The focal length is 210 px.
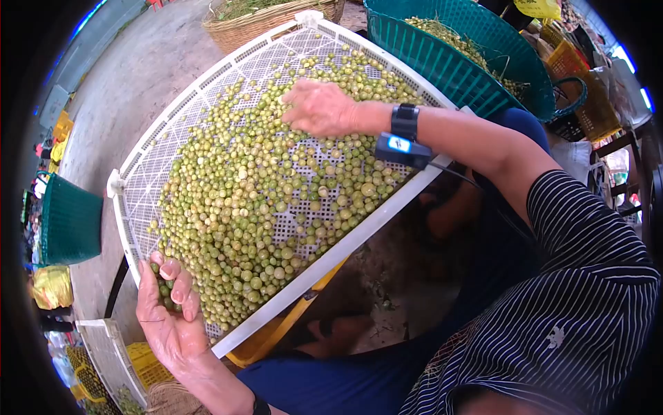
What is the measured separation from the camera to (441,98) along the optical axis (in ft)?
1.188

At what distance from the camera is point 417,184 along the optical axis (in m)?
0.321

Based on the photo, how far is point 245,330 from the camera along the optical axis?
288 mm

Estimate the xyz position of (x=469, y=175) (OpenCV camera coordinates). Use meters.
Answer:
(0.275, -0.097, 0.403)

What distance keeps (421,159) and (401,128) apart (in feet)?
0.168

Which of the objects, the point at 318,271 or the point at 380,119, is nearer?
the point at 380,119

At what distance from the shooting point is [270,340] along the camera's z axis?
1.114 ft

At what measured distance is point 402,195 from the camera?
1.060 ft

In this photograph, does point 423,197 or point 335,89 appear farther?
point 423,197

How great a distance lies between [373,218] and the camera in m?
0.318

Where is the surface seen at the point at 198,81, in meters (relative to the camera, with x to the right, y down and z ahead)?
(-0.391, -0.371, 0.376)

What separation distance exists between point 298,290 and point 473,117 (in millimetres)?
348

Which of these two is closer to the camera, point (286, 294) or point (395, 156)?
point (395, 156)

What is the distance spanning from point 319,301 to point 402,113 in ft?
1.903

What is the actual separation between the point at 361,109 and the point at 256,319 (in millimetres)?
365

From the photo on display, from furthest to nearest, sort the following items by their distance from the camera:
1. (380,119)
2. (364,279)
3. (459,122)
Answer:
1. (364,279)
2. (380,119)
3. (459,122)

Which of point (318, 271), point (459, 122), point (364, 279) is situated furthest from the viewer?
point (364, 279)

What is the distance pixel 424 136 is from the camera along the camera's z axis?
0.255m

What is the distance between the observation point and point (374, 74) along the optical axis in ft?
1.328

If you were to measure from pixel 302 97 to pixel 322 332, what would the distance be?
1.894 feet

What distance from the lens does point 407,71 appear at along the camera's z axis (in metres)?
0.371

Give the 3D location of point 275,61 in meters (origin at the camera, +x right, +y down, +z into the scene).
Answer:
(-0.178, -0.409, 0.416)

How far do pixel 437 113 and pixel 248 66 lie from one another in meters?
0.496
